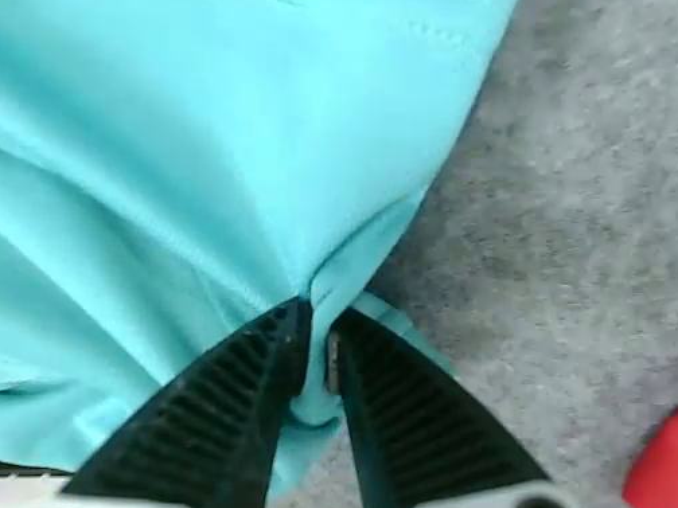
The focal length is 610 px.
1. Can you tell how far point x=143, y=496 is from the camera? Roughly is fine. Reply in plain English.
8 centimetres or so.
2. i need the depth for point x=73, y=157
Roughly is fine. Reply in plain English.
Roughly 15 centimetres from the viewpoint.
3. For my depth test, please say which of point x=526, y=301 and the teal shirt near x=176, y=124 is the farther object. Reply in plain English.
Point x=526, y=301 is further.
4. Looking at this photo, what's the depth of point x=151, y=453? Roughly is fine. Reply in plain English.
It's roughly 9 centimetres from the lens.
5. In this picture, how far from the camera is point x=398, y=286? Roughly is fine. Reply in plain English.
The depth is 17 centimetres.
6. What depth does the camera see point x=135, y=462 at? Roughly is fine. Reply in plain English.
Depth: 9 centimetres.
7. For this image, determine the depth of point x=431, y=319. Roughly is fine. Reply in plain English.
Close to 18 centimetres.
